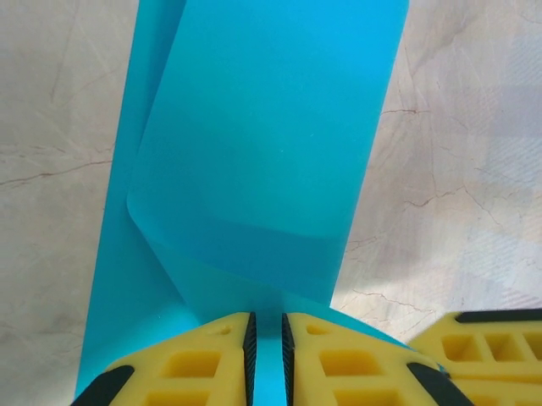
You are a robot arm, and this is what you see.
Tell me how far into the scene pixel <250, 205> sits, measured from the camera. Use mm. 109
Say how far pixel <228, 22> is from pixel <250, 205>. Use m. 0.054
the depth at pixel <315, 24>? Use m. 0.108
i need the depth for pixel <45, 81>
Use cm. 6.9
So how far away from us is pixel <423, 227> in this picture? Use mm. 188
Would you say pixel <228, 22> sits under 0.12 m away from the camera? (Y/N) Y
